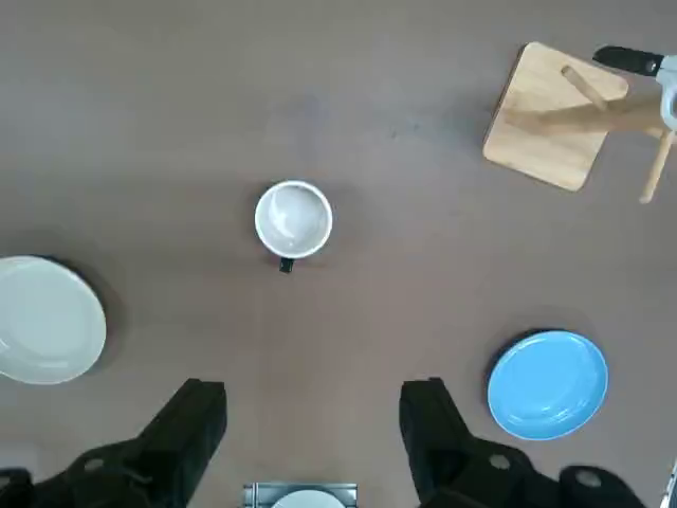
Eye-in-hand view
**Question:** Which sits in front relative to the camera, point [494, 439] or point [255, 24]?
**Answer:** That's point [255, 24].

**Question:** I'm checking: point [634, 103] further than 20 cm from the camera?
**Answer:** yes

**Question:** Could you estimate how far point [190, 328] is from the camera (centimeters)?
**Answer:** 62.6 cm, roughly.

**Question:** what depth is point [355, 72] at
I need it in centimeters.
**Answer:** Maybe 54.7 cm.

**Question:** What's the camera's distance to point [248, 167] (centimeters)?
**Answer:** About 57.1 cm.

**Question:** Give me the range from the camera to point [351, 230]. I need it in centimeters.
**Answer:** Roughly 60.0 cm from the viewpoint.

